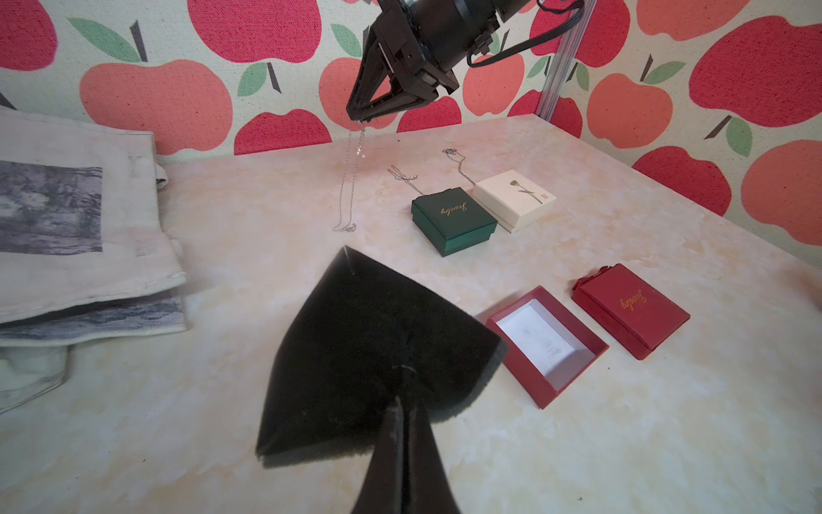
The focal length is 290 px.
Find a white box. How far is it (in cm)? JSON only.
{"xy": [518, 202], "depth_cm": 41.4}
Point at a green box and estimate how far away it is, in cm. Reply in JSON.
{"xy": [452, 220], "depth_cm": 37.3}
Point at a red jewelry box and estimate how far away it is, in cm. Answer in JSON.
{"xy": [555, 347], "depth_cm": 29.6}
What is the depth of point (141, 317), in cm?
25.7
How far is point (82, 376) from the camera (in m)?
0.242
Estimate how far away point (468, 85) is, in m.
0.683
